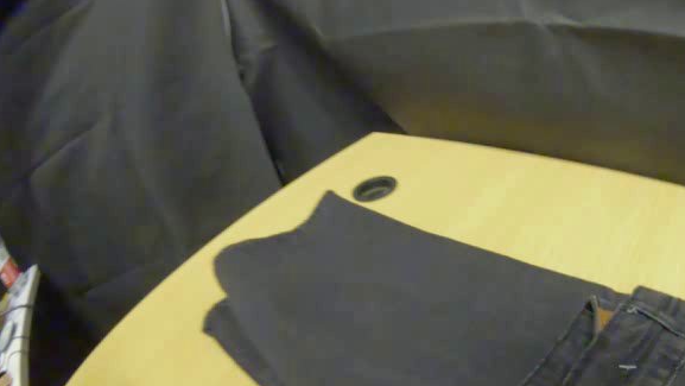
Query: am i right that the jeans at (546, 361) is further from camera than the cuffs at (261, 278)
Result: nope
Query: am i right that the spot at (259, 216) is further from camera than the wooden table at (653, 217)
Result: yep
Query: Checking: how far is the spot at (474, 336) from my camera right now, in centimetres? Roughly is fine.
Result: That's 21 cm.
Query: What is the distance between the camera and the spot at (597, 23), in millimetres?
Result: Estimated at 305 mm.
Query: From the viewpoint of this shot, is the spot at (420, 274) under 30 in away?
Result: yep
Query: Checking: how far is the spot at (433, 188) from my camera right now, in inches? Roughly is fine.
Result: Approximately 18 in.
